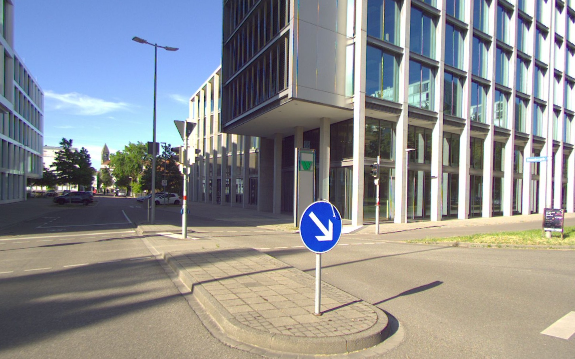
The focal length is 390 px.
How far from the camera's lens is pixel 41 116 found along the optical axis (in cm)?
6435

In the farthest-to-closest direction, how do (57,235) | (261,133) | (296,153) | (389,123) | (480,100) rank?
(261,133) → (480,100) → (389,123) → (296,153) → (57,235)

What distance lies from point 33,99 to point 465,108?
57862 millimetres

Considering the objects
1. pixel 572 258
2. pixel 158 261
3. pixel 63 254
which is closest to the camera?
pixel 158 261

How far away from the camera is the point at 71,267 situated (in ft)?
25.6

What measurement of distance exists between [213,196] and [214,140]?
24.5 ft

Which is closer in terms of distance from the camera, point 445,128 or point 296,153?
point 296,153

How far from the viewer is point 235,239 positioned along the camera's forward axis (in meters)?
13.0

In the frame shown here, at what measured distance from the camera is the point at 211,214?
29.7 metres

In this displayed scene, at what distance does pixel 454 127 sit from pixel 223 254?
27382 mm

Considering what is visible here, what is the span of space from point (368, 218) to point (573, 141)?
29930mm

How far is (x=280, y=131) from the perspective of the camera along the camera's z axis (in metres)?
34.1

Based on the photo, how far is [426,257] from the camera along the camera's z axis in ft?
32.9

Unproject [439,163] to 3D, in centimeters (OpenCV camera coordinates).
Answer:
(1059, -107, 2817)

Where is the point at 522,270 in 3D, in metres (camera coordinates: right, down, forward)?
(4.95, 1.86, 8.56)

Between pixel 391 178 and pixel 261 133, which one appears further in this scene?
pixel 261 133

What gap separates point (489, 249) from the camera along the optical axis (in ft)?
42.2

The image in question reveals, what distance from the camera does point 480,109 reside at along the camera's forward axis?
106 feet

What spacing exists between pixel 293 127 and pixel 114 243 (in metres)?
22.4

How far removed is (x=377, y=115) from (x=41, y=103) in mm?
60970

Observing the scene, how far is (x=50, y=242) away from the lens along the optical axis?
467 inches

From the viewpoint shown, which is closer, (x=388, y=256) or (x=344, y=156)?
(x=388, y=256)

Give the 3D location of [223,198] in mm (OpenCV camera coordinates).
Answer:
(-8160, 2382, 49798)
